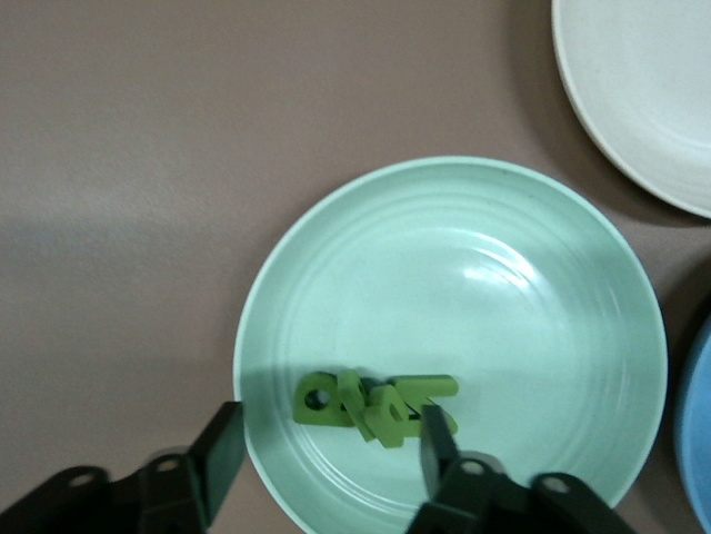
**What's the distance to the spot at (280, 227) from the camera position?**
21.6 centimeters.

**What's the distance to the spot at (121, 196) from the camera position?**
21.3 centimeters.

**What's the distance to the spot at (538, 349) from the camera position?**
21.6 centimeters.

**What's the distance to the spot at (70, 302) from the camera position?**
21.6 centimeters.

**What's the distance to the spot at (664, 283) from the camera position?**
22.2 centimeters.

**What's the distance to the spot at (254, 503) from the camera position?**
22.5 centimeters.

